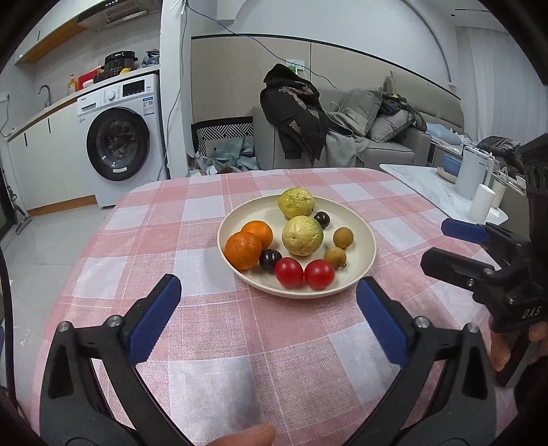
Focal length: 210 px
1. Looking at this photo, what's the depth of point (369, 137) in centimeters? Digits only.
177.1
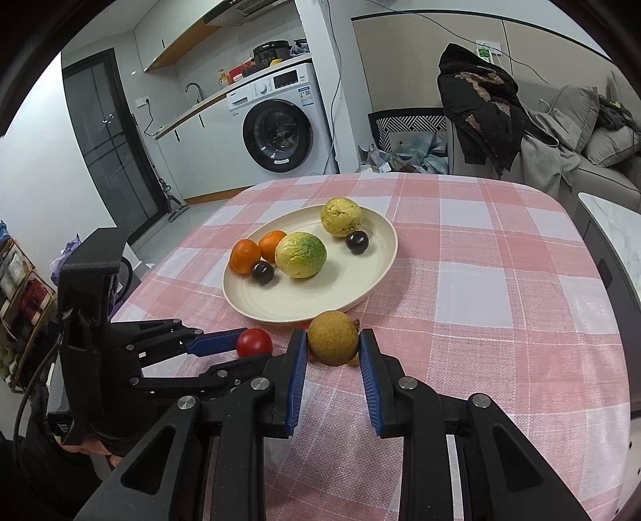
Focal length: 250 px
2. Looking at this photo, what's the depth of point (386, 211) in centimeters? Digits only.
36.4
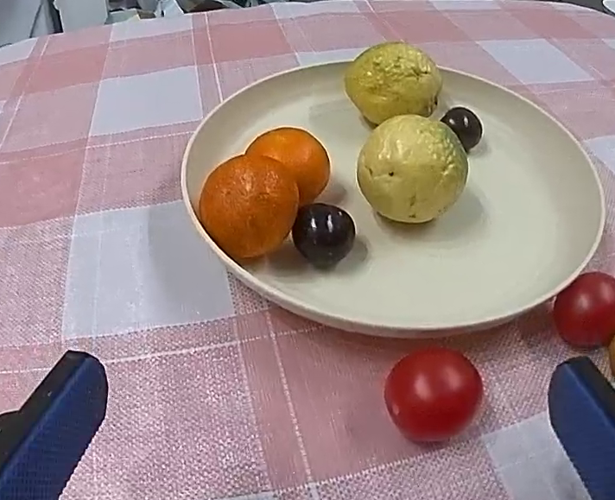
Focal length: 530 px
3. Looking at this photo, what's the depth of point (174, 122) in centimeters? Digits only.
39.2
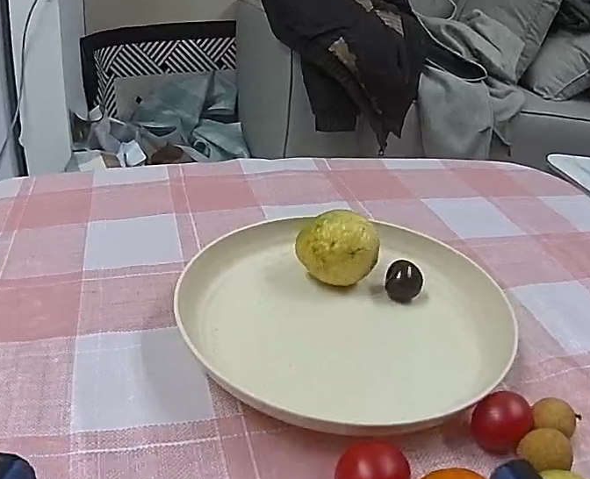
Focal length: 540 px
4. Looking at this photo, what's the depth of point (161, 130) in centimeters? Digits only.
194.6
